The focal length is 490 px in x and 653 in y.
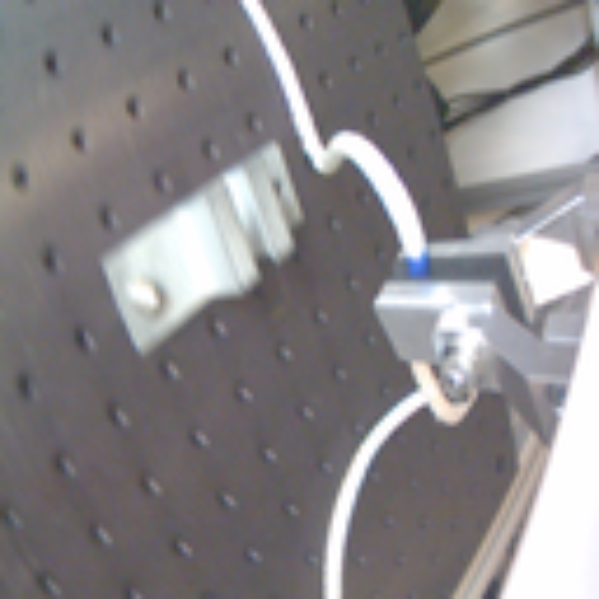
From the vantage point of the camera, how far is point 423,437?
28.2cm

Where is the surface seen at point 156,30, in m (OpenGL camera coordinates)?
(-0.057, 0.083, -0.186)

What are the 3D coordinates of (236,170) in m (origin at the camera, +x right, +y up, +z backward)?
(-0.024, 0.040, -0.199)

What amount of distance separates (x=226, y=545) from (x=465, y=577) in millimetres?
207

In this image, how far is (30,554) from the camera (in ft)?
0.501

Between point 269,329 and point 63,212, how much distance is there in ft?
0.315

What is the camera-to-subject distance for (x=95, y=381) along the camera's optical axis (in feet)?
0.560

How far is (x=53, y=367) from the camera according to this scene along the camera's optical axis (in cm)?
16.1

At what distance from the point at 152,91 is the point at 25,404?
0.103m

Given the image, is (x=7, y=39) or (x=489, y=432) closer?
(x=7, y=39)

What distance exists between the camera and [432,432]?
0.289 meters

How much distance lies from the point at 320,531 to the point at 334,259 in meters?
0.102

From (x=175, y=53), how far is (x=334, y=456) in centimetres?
16.0

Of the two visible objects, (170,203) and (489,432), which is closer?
(170,203)

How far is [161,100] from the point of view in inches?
7.40

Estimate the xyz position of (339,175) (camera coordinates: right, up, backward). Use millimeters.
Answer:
(22, 47, -245)

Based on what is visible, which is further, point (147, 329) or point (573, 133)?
point (573, 133)

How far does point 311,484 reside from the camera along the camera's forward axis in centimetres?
23.1

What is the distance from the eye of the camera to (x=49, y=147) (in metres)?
0.161

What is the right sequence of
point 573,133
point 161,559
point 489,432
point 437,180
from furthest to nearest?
point 573,133, point 489,432, point 437,180, point 161,559

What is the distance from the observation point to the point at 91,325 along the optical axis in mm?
170

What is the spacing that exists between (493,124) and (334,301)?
909 mm

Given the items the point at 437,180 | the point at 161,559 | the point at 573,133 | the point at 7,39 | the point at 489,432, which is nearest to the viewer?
the point at 7,39
